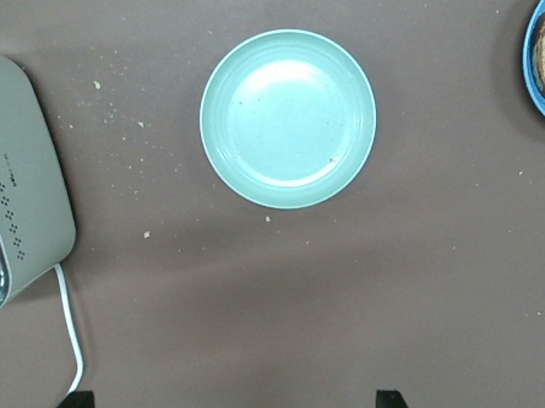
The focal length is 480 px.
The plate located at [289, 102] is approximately 19.8 cm in width.
